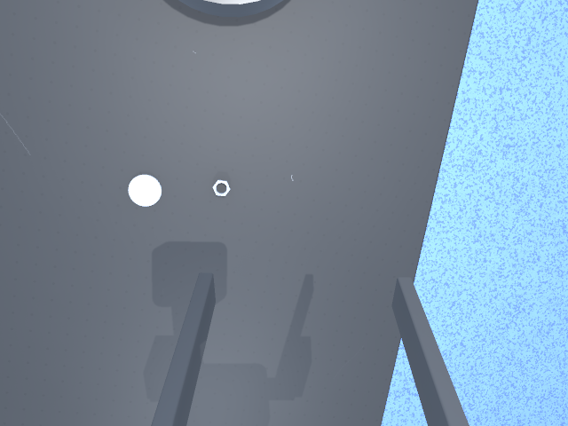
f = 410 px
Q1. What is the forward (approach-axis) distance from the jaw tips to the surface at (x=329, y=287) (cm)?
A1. 11.1

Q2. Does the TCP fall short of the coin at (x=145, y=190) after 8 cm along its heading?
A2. Yes.

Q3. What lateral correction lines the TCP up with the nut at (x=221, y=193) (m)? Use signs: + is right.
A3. -0.049

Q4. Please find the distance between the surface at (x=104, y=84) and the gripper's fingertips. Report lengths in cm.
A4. 18.4

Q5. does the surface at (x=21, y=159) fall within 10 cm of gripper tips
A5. No.

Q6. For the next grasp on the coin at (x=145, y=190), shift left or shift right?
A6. left

